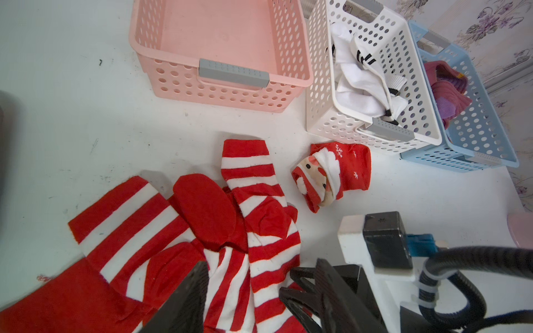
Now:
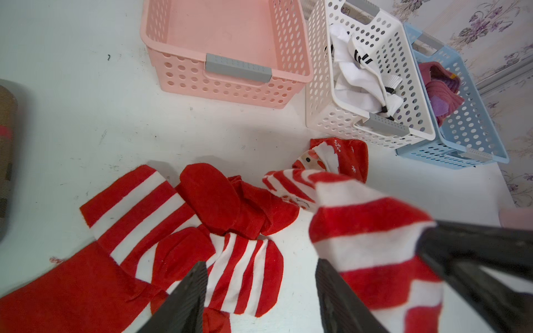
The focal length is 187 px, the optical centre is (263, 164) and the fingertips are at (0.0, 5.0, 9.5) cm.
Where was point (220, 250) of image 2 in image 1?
[214, 267]
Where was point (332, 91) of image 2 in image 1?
[333, 96]
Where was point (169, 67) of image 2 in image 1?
[161, 73]
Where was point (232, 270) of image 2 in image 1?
[228, 286]
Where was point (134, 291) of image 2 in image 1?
[125, 310]
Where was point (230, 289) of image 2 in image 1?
[226, 305]
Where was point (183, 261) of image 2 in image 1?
[175, 278]
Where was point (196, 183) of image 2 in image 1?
[190, 194]
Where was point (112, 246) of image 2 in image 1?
[101, 262]
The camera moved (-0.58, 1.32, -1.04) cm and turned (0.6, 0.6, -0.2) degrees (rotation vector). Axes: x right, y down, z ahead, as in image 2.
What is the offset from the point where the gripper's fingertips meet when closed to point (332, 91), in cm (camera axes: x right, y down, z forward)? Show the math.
In image 1: (333, 96)
Lens distortion: small
With the camera's turn undone = (333, 96) rotated by (-0.6, -0.6, 0.2) degrees = (331, 99)
Shift in y = 99 - 91 = 8 px, too small to triangulate
Depth by eye ≈ 25.9 cm
Right of the camera ≈ 9.6 cm
Down from the camera ≈ -9.4 cm
Offset = (right, down, depth) - fingertips = (9.6, -9.4, 25.9) - (0.0, 5.0, 9.5) = (9.6, -14.4, 16.4) cm
If I closed now, would that point be between the fingertips? no
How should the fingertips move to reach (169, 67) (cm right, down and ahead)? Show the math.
In image 1: (161, 73)
Lens distortion: small
With the camera's turn undone = (161, 73) rotated by (-0.6, -0.6, 0.2) degrees = (159, 75)
Shift in x = 159 - 169 = -10 px
Pixels from centre = 159 - 263 = -104 px
Depth = (focal length · move right - pixels from centre · move ahead) / shift = (187 · (-0.58) - (-104) · (-1.04)) / (-10) = (-108.46 - 108.16) / (-10) = -216.62 / (-10) = 21.7 cm
Right of the camera ≈ -10.8 cm
Down from the camera ≈ -10.5 cm
Offset = (right, down, depth) - fingertips = (-10.8, -10.5, 21.7) - (0.0, 5.0, 9.5) = (-10.8, -15.5, 12.2) cm
If I closed now, would that point be between the fingertips? no
